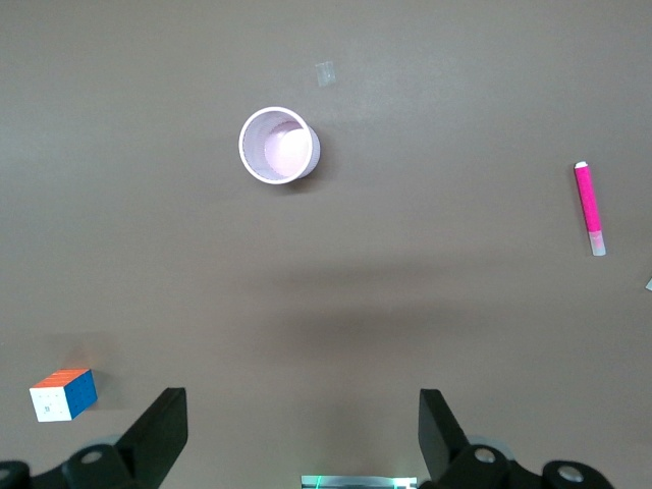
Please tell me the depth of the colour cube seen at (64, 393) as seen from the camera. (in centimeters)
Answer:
~61.3 centimeters
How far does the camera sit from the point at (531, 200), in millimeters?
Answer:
~538 millimeters
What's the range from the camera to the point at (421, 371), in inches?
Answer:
~24.1 inches
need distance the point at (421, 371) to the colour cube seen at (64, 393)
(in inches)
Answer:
~22.0 inches
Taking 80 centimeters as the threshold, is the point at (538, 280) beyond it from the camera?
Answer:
No
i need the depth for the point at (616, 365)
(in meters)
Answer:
~0.579 meters
